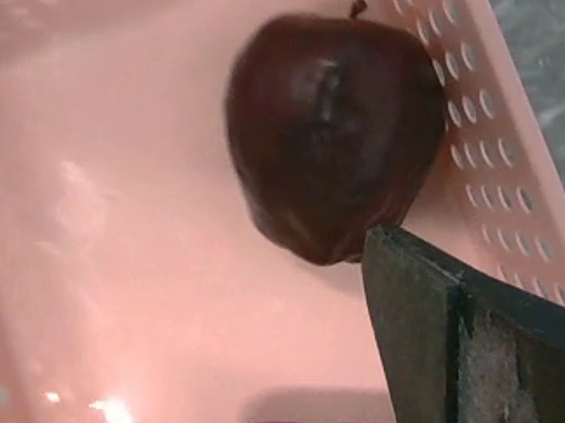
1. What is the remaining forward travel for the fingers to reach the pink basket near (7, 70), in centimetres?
12.9
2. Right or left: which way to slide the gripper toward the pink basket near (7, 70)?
left
